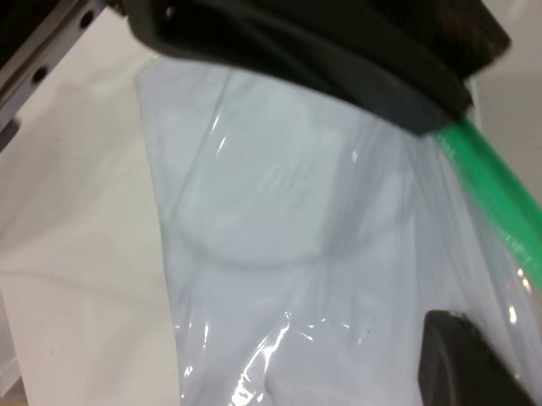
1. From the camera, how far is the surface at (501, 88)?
Estimated at 0.208 m.
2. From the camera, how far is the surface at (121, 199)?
Estimated at 0.341 m.
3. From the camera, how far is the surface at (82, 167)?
Estimated at 0.376 m.
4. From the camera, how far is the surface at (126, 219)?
Estimated at 0.332 m.
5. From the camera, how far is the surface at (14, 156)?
Estimated at 0.435 m.
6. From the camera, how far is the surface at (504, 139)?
Estimated at 0.203 m.
